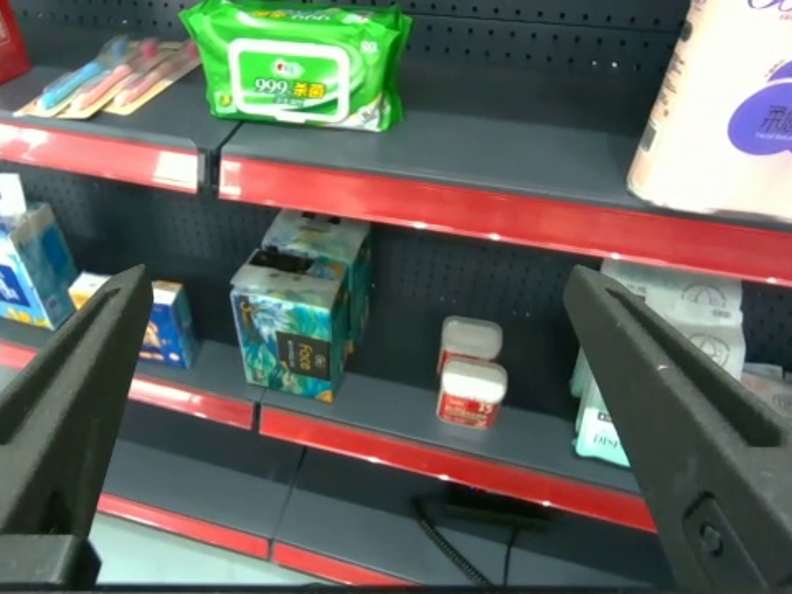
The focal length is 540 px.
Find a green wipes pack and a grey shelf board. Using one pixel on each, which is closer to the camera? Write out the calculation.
Green wipes pack: at (297, 58), depth ≈ 49.3 cm
Grey shelf board: at (174, 122), depth ≈ 55.0 cm
Comparison: 49.3 < 55.0
Answer: green wipes pack
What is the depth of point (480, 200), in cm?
46.2
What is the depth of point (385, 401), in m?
0.78
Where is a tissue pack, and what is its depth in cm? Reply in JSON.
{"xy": [169, 344], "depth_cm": 77.5}
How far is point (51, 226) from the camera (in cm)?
81.1
